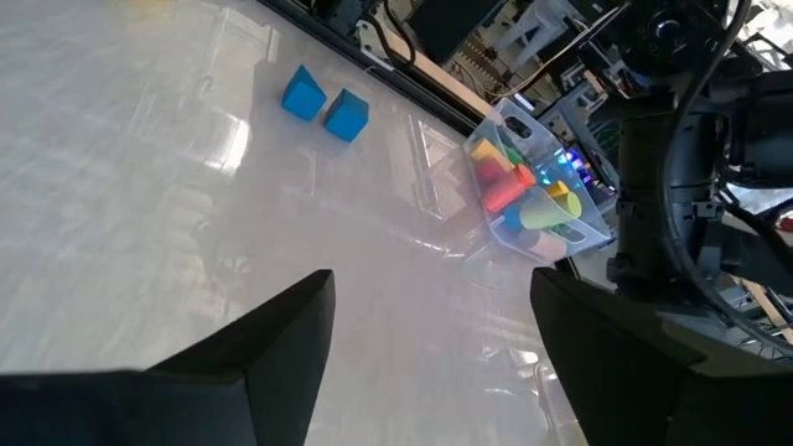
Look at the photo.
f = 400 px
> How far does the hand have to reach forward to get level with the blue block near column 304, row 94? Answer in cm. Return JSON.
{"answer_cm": 26}
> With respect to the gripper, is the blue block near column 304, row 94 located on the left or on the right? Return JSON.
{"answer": "left"}
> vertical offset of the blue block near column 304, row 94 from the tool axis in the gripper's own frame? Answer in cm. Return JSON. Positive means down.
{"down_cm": -4}
